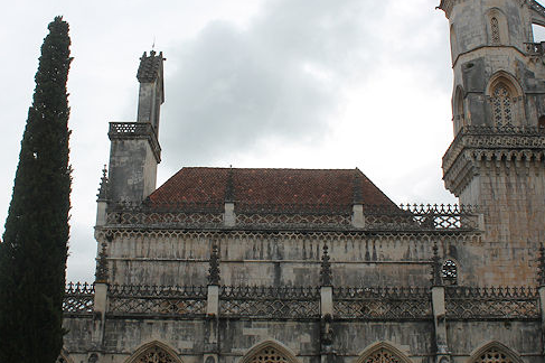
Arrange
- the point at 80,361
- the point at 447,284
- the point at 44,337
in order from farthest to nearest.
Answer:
the point at 447,284 → the point at 80,361 → the point at 44,337

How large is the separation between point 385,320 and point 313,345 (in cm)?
267

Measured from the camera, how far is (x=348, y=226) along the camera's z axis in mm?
33968

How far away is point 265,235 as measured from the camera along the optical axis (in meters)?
33.9

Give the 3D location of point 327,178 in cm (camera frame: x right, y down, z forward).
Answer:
(307, -16, 3819)

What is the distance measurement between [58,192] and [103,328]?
5508 mm

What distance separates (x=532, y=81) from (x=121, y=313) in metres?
26.0

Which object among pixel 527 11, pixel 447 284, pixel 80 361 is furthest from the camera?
pixel 527 11

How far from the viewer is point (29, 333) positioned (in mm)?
19716

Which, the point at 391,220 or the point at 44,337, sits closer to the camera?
the point at 44,337

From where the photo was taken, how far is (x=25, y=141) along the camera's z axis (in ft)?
70.1

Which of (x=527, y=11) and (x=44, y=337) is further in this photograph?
(x=527, y=11)

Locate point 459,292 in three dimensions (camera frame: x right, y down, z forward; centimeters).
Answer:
(791, 471, 2888)

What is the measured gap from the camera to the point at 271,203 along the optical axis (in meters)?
34.8

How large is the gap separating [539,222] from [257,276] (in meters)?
14.5

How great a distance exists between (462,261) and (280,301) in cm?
1314

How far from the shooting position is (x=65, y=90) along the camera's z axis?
22161 millimetres

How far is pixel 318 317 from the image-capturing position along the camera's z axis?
79.4 feet

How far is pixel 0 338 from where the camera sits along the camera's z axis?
19.6 m

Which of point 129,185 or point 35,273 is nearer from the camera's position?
point 35,273

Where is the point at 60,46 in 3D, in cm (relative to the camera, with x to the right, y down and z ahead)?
(-688, -439, 2238)

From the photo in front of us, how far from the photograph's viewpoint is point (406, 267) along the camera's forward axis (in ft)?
110

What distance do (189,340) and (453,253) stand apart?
15631mm
